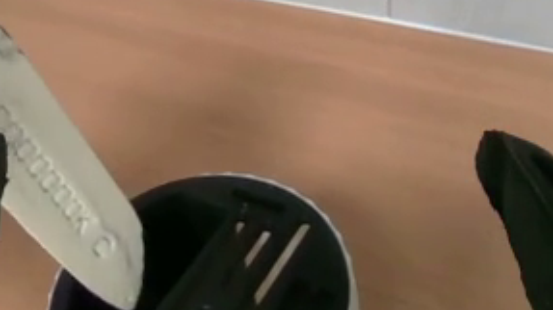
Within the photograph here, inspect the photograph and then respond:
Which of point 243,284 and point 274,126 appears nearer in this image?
point 243,284

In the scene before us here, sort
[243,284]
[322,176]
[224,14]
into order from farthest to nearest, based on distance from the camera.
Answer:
[224,14] > [322,176] > [243,284]

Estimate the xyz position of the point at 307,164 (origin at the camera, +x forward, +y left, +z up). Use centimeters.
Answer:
(63.4, -2.9, -1.0)

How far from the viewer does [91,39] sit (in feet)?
2.83

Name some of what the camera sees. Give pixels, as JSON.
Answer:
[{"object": "knife", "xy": [49, 183]}]

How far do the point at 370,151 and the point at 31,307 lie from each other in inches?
13.94

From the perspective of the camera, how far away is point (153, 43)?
32.77 inches

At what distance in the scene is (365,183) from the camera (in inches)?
23.86

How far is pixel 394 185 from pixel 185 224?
11.78 inches

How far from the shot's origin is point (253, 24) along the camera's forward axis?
0.81 m

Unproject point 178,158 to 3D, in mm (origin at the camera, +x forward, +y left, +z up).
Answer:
(669, 106, -4)

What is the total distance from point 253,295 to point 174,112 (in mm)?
457

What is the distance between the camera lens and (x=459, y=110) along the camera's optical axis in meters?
0.66

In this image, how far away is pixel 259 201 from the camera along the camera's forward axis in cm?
33.4

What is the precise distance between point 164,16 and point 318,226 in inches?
24.45

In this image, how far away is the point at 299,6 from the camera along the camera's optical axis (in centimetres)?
81.3

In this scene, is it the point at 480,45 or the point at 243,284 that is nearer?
the point at 243,284

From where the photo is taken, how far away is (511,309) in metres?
0.50
